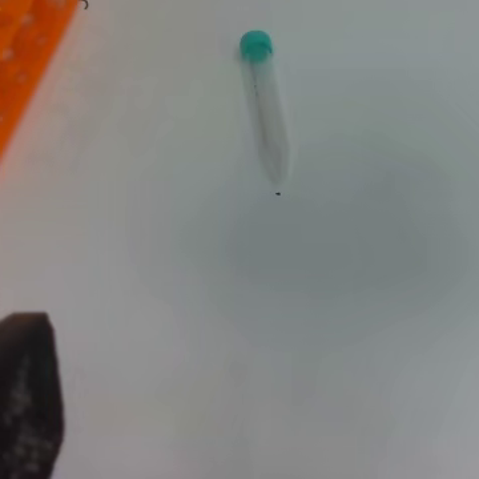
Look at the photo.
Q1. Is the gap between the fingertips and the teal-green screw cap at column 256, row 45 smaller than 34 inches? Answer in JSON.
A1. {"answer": true}

